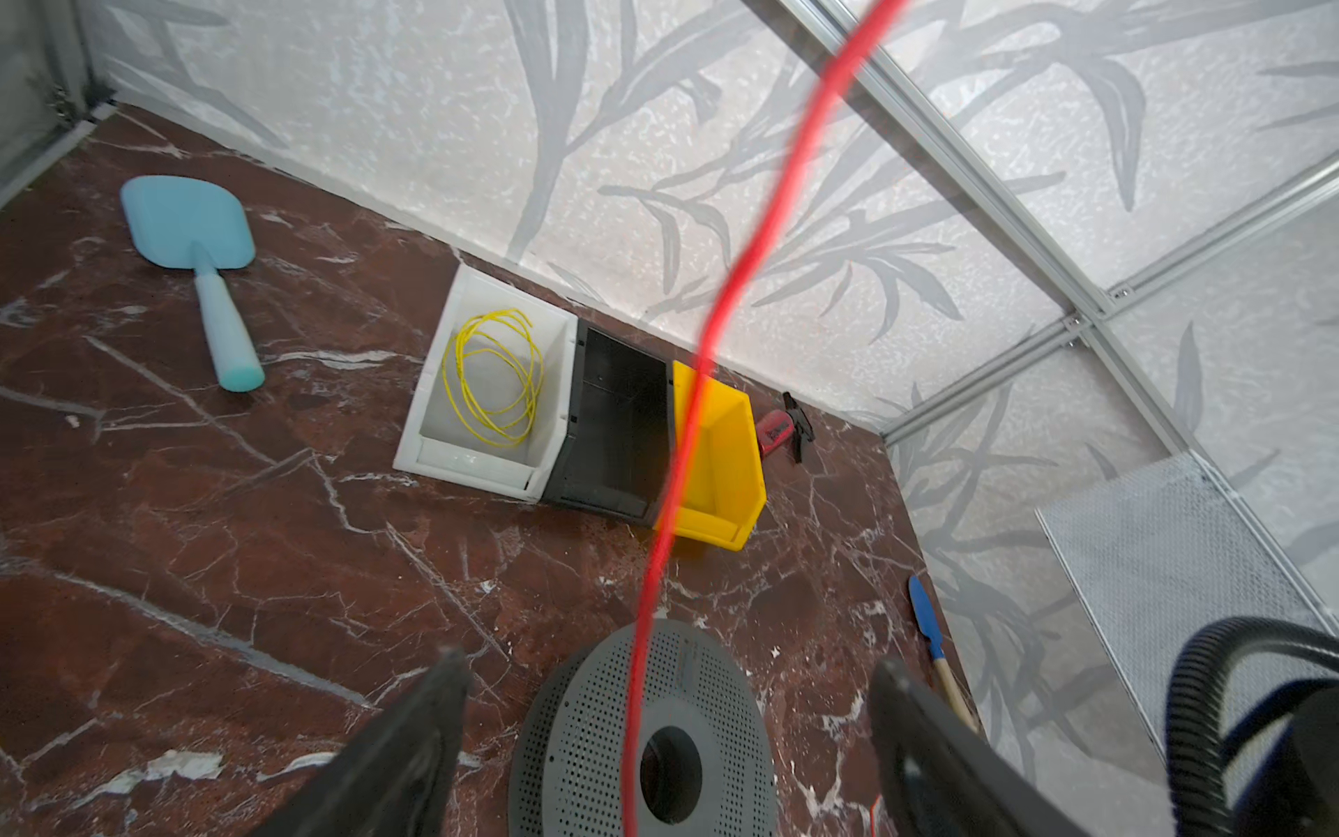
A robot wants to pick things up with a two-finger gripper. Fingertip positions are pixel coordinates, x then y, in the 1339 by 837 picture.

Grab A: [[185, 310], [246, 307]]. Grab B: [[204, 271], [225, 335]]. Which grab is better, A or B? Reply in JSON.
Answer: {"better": "A", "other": "too_narrow"}

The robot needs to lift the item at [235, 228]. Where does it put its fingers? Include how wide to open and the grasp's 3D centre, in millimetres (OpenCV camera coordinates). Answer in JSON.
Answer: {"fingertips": [[174, 289], [241, 287]], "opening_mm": 39, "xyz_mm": [-372, -98, 380]}

